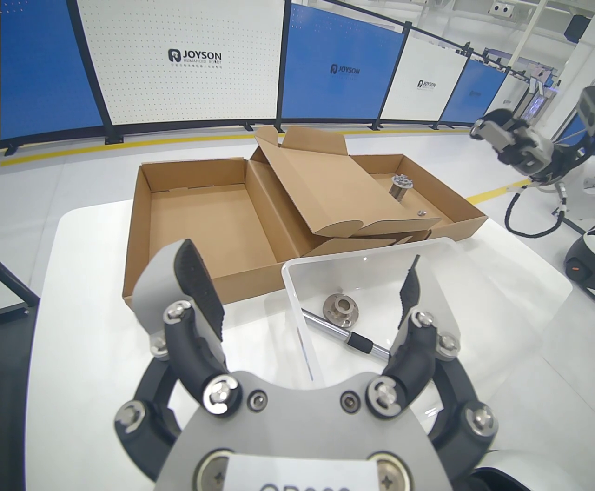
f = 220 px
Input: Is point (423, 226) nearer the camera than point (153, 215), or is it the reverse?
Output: Point (423, 226).
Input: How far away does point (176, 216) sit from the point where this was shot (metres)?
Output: Approx. 0.454 metres.
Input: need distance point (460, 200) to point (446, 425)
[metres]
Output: Approx. 0.633 metres.
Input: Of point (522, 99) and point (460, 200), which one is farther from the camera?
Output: Point (522, 99).
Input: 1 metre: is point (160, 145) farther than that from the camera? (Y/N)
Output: Y.
